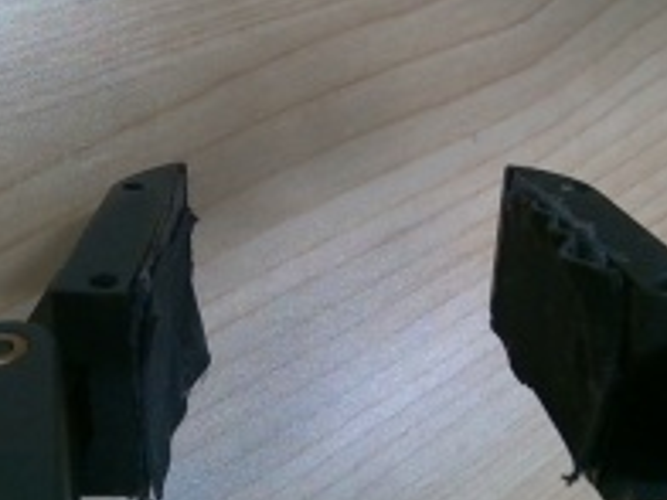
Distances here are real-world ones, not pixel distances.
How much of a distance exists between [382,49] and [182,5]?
0.038 m

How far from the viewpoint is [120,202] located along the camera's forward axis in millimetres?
89

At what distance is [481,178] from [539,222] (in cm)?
5.7

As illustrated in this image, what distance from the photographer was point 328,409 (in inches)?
5.31

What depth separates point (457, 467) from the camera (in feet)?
0.497

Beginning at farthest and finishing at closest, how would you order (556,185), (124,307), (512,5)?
(512,5)
(556,185)
(124,307)

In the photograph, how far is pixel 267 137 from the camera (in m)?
0.123

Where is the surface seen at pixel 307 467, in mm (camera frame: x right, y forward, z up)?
(-5, 134, -39)

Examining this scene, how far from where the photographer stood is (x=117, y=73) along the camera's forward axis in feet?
0.358

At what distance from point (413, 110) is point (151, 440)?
8.3cm

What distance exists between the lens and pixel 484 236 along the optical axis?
5.89 inches

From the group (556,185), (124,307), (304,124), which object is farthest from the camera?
(304,124)

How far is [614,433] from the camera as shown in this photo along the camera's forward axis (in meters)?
0.080

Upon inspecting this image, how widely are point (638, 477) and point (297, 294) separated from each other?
6.3 cm

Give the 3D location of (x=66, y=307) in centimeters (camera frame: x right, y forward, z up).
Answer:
(-2.6, 7.1, -0.6)

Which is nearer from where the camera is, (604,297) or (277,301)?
(604,297)

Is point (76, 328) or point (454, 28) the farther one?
point (454, 28)

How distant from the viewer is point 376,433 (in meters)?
0.141

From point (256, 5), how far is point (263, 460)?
0.077 metres

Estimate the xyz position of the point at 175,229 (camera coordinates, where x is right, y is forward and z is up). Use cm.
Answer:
(-1.9, 8.5, 0.2)

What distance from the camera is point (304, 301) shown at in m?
0.130

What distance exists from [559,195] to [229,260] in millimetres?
54

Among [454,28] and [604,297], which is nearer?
[604,297]
